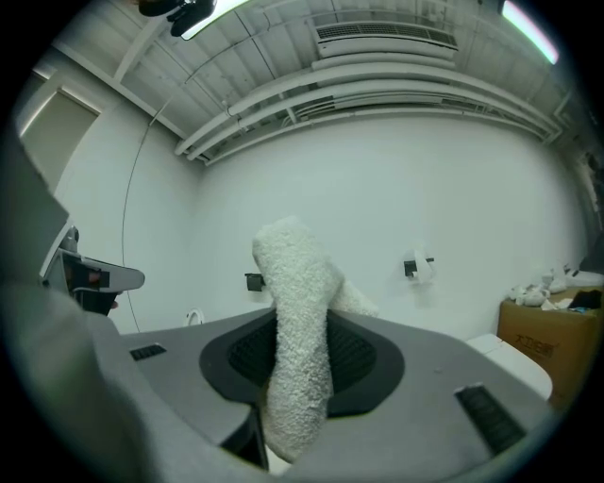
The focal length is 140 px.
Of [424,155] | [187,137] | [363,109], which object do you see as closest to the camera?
[424,155]

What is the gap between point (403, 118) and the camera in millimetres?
1021

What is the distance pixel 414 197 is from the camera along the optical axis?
0.879 metres

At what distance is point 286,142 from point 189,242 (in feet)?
5.677

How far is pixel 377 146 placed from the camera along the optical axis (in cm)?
104.9

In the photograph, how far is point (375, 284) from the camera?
2.844ft

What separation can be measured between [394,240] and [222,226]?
5.252 ft

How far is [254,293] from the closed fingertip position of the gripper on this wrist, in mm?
1194

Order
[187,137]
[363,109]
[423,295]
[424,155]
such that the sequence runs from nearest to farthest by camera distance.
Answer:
[423,295] < [424,155] < [363,109] < [187,137]

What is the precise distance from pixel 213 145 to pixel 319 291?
105.02 inches

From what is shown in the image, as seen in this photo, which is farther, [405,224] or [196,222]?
[196,222]

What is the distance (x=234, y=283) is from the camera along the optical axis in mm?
1227

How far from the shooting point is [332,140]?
1209mm

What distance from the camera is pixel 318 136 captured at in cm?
127.6

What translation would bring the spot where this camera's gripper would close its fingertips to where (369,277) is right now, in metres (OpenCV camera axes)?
(0.473, 0.233, 0.781)

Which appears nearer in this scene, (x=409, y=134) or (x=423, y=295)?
(x=423, y=295)

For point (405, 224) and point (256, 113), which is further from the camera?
point (256, 113)

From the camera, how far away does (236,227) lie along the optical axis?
135.0 cm

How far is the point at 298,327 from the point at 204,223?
1.906 m

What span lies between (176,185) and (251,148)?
3.634 feet

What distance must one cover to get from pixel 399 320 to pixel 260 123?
2.596 metres

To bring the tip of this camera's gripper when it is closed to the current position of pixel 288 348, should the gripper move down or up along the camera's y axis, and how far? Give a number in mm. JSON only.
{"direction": "down", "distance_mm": 19}

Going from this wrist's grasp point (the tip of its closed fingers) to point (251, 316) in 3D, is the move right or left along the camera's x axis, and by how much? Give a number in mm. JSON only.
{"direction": "left", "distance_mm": 25}

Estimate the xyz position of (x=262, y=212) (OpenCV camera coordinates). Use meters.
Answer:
(-0.349, -0.212, 1.277)

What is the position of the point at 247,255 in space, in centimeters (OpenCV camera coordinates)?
(-48.1, 17.8, 124.1)

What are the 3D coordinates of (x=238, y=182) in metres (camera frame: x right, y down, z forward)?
(-0.710, -0.605, 1.490)

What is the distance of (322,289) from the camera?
9.5cm
